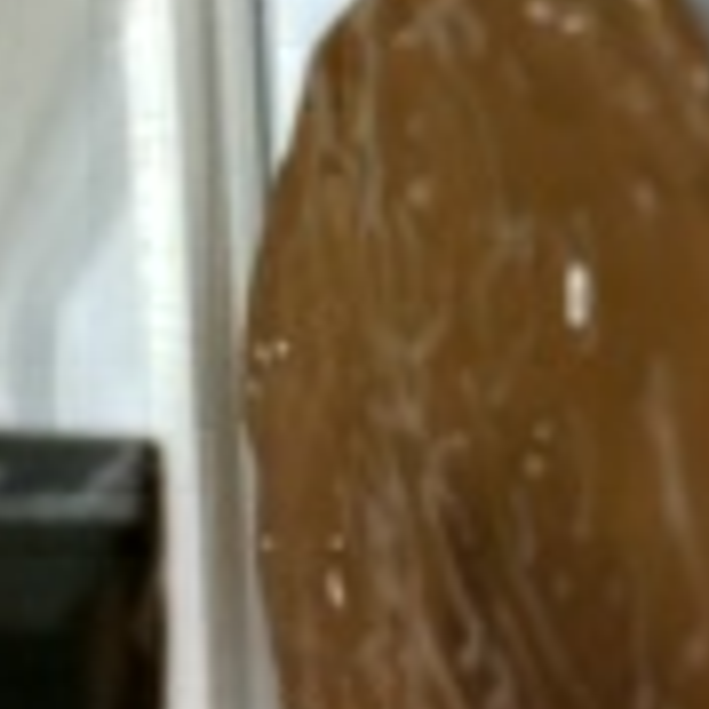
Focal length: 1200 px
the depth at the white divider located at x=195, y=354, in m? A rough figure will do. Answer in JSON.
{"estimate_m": 0.10}
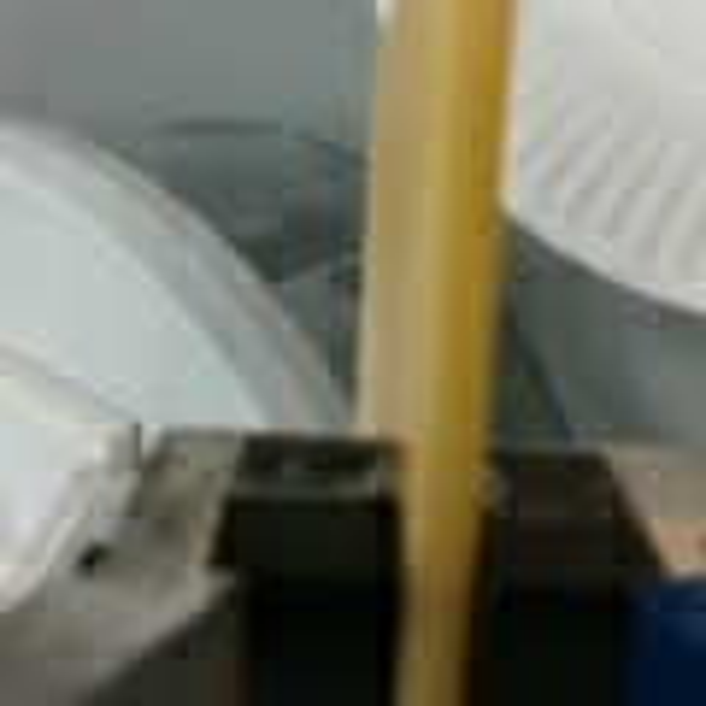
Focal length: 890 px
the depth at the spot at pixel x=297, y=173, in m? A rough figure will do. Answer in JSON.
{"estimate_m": 0.26}
